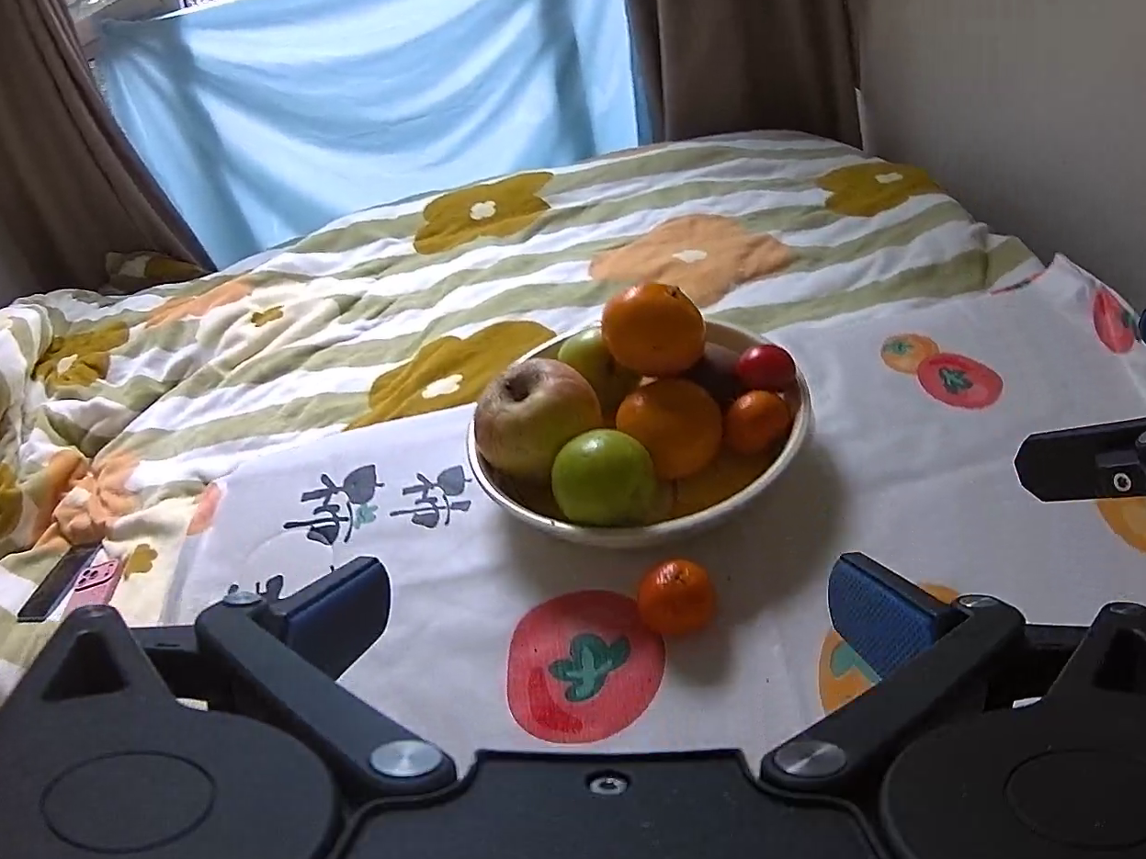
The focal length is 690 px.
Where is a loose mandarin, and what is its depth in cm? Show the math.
Position in the image: (677, 594)
Edges: (662, 562), (689, 635)
Size in pixels = sqrt((689 - 662)^2 + (635 - 562)^2) = 78 px
True size ≈ 3.7 cm
Depth = focal length * true size / size in pixels = 690 * 3.7 / 78 = 32.7 cm
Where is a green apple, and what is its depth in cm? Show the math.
Position in the image: (604, 478)
Edges: (550, 477), (655, 477)
Size in pixels = 655 - 550 = 105 px
True size ≈ 5.2 cm
Depth = focal length * true size / size in pixels = 690 * 5.2 / 105 = 34.2 cm
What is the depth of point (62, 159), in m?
1.222
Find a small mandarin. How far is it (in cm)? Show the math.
Position in the image: (755, 420)
Edges: (724, 423), (790, 423)
Size in pixels = 790 - 724 = 66 px
True size ≈ 3.7 cm
Depth = focal length * true size / size in pixels = 690 * 3.7 / 66 = 38.7 cm
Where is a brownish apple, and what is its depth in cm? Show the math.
Position in the image: (535, 415)
Edges: (488, 464), (578, 373)
Size in pixels = sqrt((578 - 488)^2 + (464 - 373)^2) = 128 px
True size ≈ 7.0 cm
Depth = focal length * true size / size in pixels = 690 * 7.0 / 128 = 37.7 cm
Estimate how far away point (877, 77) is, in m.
1.347
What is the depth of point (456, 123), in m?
1.556
